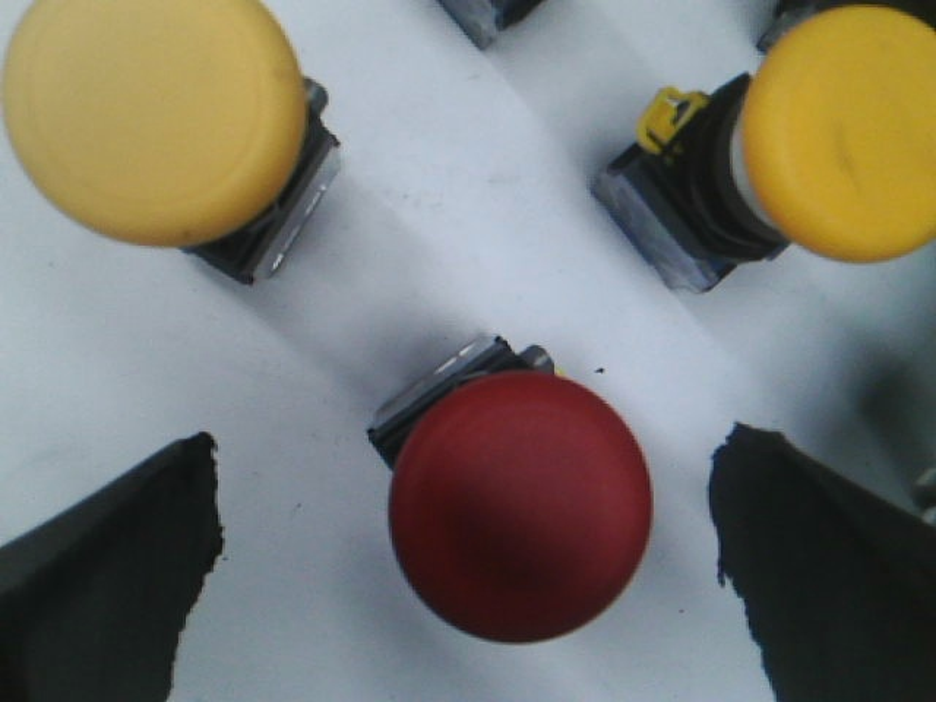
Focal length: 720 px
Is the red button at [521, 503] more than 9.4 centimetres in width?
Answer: no
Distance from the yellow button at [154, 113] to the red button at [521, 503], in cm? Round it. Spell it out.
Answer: seven centimetres
